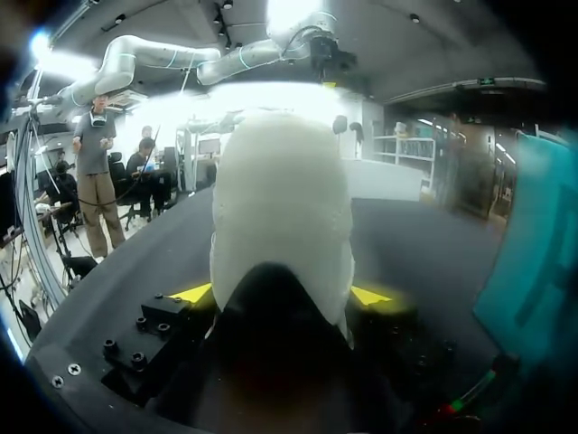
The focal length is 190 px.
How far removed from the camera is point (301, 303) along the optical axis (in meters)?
0.064

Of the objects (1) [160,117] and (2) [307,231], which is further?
(1) [160,117]

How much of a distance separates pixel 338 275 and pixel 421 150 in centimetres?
390.6

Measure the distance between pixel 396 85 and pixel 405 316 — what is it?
197.31 inches

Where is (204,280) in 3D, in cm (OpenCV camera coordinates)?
(-7.0, 5.5, 15.4)

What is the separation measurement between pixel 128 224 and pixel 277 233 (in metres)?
2.881

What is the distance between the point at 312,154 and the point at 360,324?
80mm

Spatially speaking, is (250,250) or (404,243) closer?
(250,250)

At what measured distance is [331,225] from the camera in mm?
70

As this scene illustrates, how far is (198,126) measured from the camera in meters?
1.637

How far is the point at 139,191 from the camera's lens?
5.839 ft

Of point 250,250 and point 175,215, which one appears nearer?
point 250,250

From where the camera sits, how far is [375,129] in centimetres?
428.0

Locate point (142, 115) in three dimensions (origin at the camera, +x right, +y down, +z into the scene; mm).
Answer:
(-3375, -2493, 3119)

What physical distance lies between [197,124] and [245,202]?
202.5 cm

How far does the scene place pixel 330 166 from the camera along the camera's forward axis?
6.8 centimetres

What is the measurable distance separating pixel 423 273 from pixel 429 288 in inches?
1.06

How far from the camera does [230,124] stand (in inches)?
64.98

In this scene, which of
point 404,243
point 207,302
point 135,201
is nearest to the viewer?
point 207,302

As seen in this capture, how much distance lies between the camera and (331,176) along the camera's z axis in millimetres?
69

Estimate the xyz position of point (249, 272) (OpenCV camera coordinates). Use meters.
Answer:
(-0.012, 0.020, 0.068)

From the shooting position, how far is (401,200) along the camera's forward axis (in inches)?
18.77

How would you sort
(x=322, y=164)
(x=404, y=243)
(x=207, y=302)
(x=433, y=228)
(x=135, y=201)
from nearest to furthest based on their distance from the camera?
(x=322, y=164)
(x=207, y=302)
(x=404, y=243)
(x=433, y=228)
(x=135, y=201)
